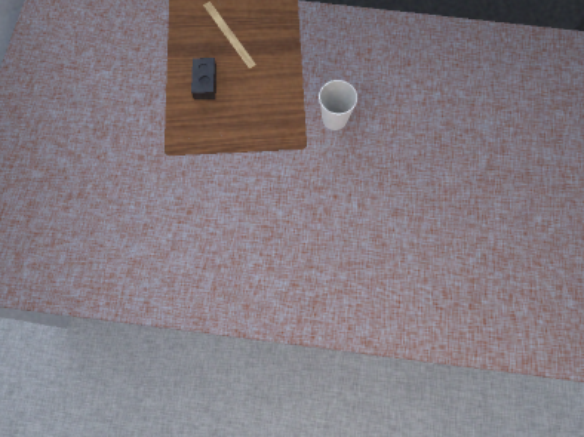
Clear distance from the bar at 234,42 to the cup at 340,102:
194 millimeters
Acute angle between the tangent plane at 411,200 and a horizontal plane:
0°
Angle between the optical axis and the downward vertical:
15°
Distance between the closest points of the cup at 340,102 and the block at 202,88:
237 millimeters
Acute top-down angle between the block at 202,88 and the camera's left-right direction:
89°
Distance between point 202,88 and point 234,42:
156 millimeters
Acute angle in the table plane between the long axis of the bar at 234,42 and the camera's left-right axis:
56°
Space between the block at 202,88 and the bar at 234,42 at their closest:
59 millimeters
